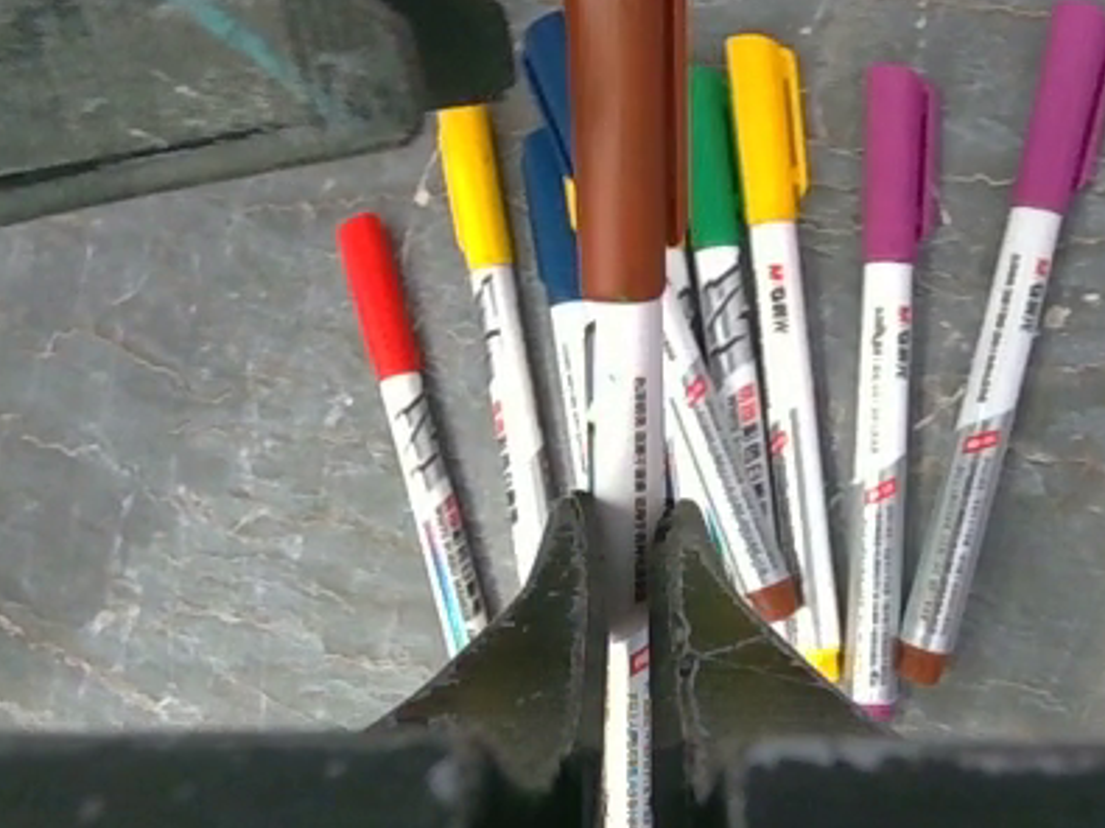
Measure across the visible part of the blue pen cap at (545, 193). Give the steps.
Actual size: about 4.1 cm
Opposite edges: (535, 130), (564, 303)
Size in the image = sqrt((564 - 535)^2 + (303 - 130)^2) = 175 px
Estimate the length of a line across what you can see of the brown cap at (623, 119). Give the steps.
Actual size: about 1.3 cm
Opposite edges: (574, 120), (683, 119)
Size in the image = sqrt((683 - 574)^2 + (120 - 119)^2) = 109 px
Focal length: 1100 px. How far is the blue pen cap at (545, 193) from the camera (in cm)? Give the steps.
Distance from the camera = focal length * actual size / size in the image = 1100 * 4.1 / 175 = 25.8 cm
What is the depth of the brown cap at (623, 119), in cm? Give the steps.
Distance from the camera = focal length * actual size / size in the image = 1100 * 1.3 / 109 = 13.1 cm
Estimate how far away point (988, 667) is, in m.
0.23
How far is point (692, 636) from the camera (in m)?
0.10
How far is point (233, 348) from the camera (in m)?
0.30
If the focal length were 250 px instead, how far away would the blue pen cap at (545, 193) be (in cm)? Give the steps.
Distance from the camera = focal length * actual size / size in the image = 250 * 4.1 / 175 = 5.9 cm
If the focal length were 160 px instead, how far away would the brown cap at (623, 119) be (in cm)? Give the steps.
Distance from the camera = focal length * actual size / size in the image = 160 * 1.3 / 109 = 1.9 cm
